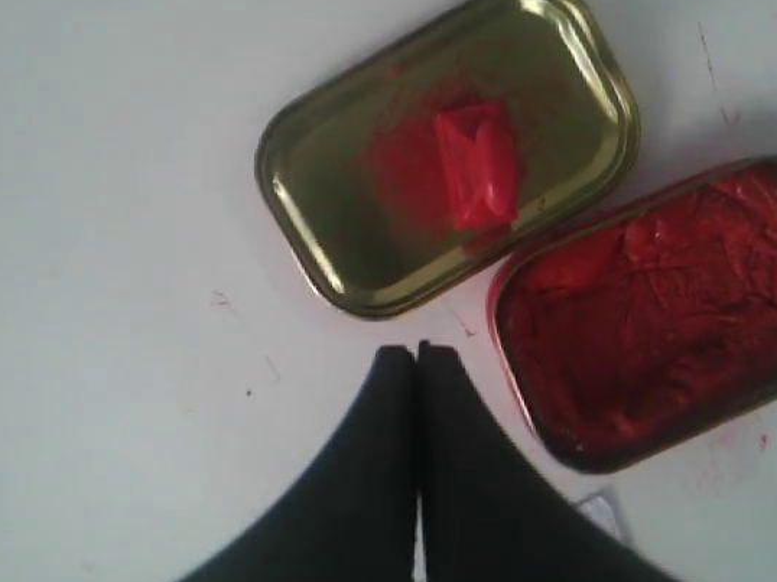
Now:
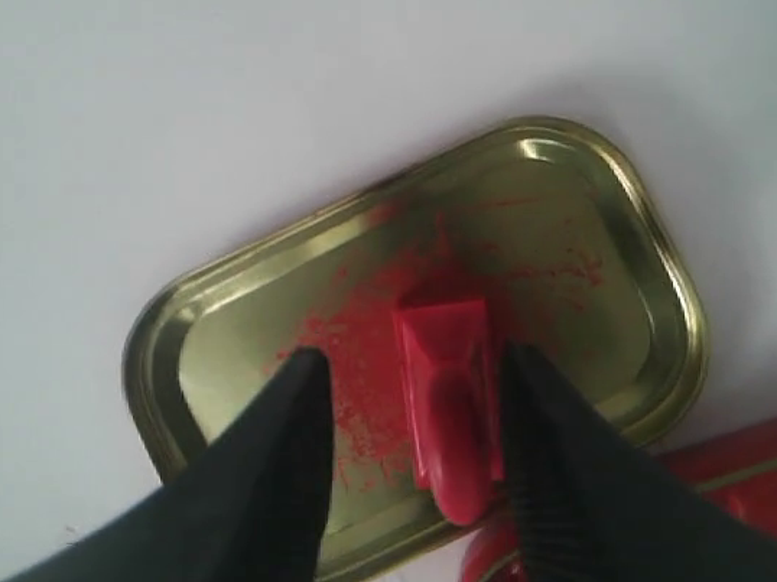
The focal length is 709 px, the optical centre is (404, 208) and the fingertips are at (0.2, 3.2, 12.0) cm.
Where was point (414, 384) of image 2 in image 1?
[456, 159]
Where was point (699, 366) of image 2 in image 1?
[635, 143]
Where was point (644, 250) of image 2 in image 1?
[597, 71]
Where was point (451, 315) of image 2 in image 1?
[478, 113]
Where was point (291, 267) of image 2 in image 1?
[361, 95]
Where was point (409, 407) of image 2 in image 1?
[452, 179]
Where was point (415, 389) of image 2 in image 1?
[457, 163]
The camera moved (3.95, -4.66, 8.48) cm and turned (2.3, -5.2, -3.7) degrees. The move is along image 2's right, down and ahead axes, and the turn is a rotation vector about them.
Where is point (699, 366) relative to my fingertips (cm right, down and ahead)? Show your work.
Match in image 1: (635, 143)
Lens distortion: small
With the camera's turn undone = (635, 143) rotated by (-2.3, 5.2, 3.7) degrees = (711, 187)
Shift in y = 187 − 366 = -179 px
Pixels from centre = 187 − 208 = -21 px
Depth = (focal length × move down − pixels from centre × move ahead) ÷ shift = (709 × (-4.66) − (-21) × 8.48) ÷ (-179) = (-3303.94 − (-178.08)) ÷ (-179) = -3125.86 ÷ (-179) = 17.5 cm
Right of the camera = (x − centre x) × depth ÷ focal length = (699 − 404) × 17.5 ÷ 709 = 7.3 cm
Down from the camera = (y − centre y) × depth ÷ focal length = (366 − 208) × 17.5 ÷ 709 = 3.9 cm
Offset = (right, down, depth) − fingertips = (7.3, 3.9, 17.5) − (0.2, 3.2, 12.0) = (7.1, 0.7, 5.5) cm
Between the fingers? no
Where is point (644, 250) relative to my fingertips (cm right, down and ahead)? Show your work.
Match in image 1: (597, 71)
Lens distortion: small
With the camera's turn undone = (597, 71) rotated by (-2.3, 5.2, 3.7) degrees = (674, 112)
Shift in y = 112 − 250 = -138 px
Pixels from centre = 112 − 208 = -96 px
Depth = (focal length × move down − pixels from centre × move ahead) ÷ shift = (709 × (-4.66) − (-96) × 8.48) ÷ (-138) = (-3303.94 − (-814.08)) ÷ (-138) = -2489.86 ÷ (-138) = 18.0 cm
Right of the camera = (x − centre x) × depth ÷ focal length = (644 − 404) × 18.0 ÷ 709 = 6.1 cm
Down from the camera = (y − centre y) × depth ÷ focal length = (250 − 208) × 18.0 ÷ 709 = 1.1 cm
Offset = (right, down, depth) − fingertips = (6.1, 1.1, 18.0) − (0.2, 3.2, 12.0) = (5.9, -2.1, 6.0) cm
Between the fingers? no
